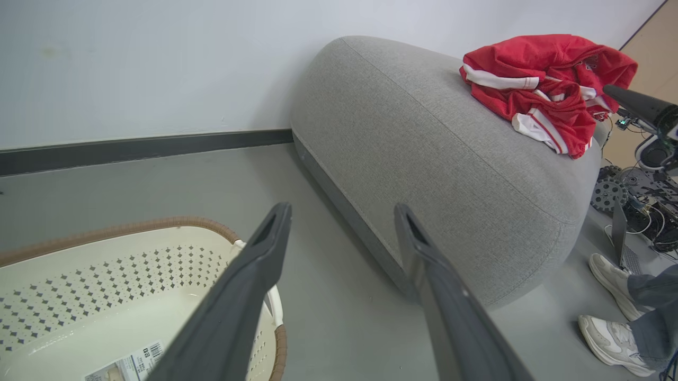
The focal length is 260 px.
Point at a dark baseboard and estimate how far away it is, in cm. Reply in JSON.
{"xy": [95, 152], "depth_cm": 42.1}
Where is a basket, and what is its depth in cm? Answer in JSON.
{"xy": [104, 287], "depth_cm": 28.6}
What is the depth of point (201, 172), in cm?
51.6
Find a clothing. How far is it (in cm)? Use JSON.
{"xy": [537, 77], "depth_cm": 35.8}
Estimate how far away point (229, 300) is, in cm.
6.4
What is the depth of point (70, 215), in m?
0.364
